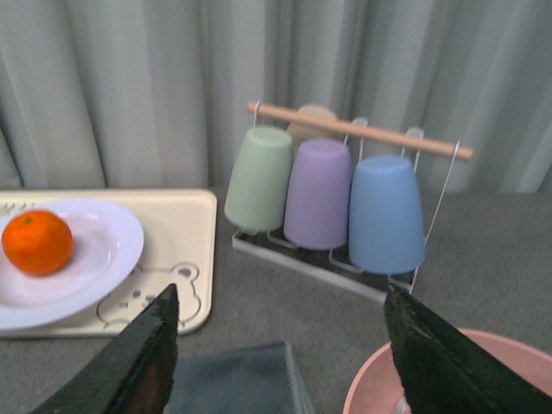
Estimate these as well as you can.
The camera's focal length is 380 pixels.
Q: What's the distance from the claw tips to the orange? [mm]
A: 419 mm
